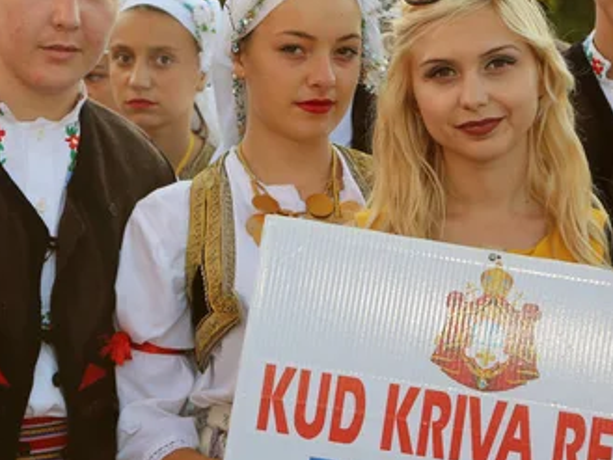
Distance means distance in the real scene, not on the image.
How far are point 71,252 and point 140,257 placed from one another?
0.15m

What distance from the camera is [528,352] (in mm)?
2534

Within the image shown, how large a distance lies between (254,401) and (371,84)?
1.29 metres

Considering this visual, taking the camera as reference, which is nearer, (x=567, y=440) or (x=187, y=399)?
(x=567, y=440)

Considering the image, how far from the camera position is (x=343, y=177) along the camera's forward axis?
351 centimetres

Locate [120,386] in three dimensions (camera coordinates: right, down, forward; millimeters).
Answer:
(-410, 345, 3266)

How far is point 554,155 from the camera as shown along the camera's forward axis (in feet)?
10.5

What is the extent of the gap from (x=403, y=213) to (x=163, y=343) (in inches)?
23.7

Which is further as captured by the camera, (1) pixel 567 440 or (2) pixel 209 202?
(2) pixel 209 202

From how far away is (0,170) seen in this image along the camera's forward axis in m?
3.29

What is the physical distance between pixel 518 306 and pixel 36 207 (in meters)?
1.27

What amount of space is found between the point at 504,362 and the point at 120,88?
9.95ft

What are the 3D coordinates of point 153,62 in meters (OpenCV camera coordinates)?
(-0.55, -0.60, 5.30)

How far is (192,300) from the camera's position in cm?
325

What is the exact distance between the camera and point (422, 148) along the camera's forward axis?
10.7 ft

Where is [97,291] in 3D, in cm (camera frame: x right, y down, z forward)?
(-46, 14, 329)

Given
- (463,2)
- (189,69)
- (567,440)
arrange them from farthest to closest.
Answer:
(189,69)
(463,2)
(567,440)

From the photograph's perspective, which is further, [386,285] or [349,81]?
[349,81]

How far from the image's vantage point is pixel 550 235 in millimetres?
3111

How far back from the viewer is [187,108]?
5.33m

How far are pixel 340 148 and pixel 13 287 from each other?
0.89 metres

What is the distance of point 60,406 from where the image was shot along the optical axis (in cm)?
327

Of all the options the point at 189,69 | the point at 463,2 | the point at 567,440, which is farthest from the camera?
the point at 189,69
